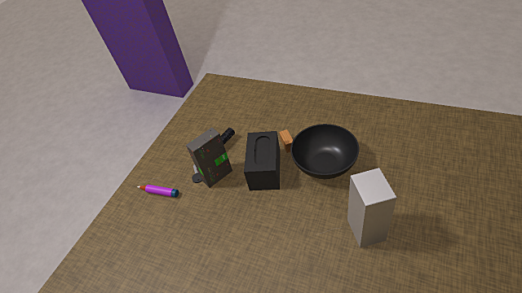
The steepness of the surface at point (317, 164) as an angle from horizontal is 0°.
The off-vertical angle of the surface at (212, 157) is 0°.
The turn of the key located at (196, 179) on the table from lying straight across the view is 80°.
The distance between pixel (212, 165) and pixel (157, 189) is 129 mm.
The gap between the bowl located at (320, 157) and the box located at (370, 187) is 68 mm.
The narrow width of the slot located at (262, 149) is 30 mm.
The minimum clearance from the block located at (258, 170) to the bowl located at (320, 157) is 26 mm.
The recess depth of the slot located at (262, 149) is 5 mm.
